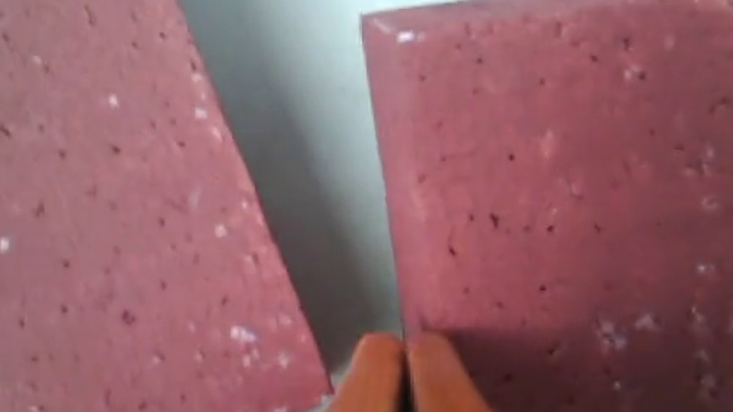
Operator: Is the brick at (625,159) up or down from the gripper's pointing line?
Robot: up
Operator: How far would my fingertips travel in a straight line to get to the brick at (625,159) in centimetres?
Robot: 5.2
